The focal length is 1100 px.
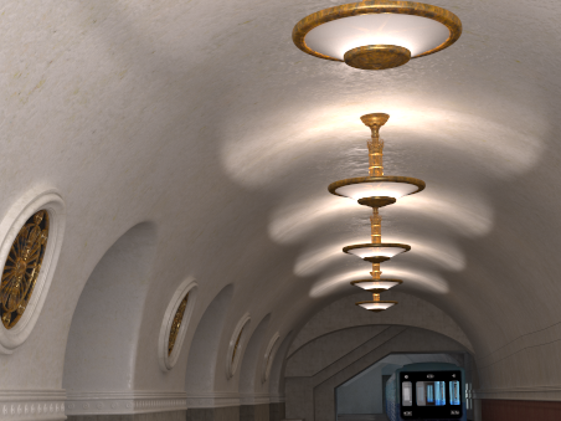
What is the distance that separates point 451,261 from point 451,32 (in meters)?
14.8

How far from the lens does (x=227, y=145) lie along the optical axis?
425 inches

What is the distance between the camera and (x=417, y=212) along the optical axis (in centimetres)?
1724

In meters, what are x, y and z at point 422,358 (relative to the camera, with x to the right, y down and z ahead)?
(7.09, 7.37, 54.45)

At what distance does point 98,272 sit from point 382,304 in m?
14.3

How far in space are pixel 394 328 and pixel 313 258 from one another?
38.2 feet

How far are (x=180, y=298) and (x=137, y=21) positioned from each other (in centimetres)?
656

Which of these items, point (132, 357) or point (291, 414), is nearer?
point (132, 357)

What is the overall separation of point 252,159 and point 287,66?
2521mm

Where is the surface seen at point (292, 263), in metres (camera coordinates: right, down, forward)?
(0.21, 0.97, 19.85)

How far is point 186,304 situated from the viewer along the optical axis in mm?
14092

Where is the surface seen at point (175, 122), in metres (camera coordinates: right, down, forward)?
(-0.87, -0.72, 9.23)

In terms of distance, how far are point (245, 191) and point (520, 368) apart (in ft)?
35.5

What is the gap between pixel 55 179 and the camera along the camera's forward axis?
788cm

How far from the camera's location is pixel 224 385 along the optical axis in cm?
1906

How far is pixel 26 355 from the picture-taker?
27.3 feet

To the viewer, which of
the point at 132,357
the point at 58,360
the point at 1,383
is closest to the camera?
the point at 1,383

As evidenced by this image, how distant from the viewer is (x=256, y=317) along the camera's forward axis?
2097 cm

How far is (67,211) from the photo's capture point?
332 inches

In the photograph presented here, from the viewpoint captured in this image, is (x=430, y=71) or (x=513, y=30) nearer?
(x=513, y=30)

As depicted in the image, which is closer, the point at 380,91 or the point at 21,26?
the point at 21,26

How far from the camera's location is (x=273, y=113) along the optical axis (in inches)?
417

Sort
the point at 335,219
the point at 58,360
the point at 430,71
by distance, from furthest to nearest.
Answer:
the point at 335,219
the point at 430,71
the point at 58,360
